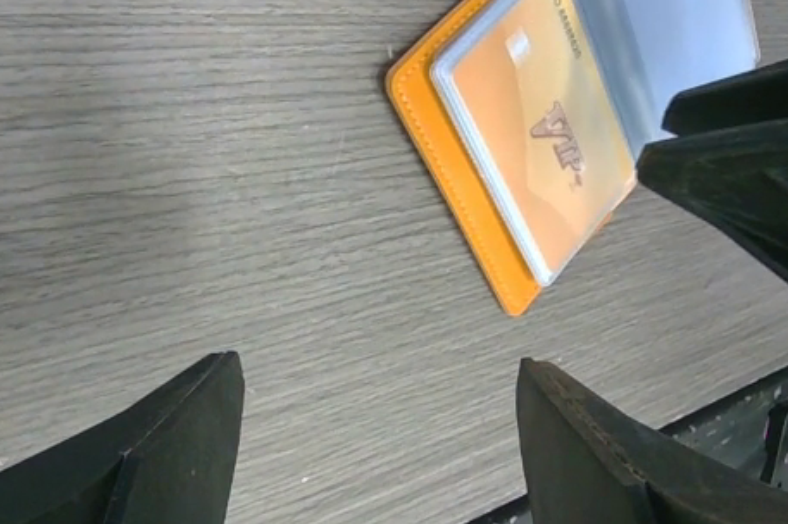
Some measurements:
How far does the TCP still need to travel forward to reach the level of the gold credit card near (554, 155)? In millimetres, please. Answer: 106 mm
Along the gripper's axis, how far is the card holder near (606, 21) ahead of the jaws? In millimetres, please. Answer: 140 mm
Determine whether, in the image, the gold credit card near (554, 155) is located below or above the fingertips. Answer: Above
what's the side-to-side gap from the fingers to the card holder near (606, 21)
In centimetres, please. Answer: Right: 7.5 cm
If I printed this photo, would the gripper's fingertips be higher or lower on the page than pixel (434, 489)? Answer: Higher
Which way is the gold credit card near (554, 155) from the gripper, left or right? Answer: Right
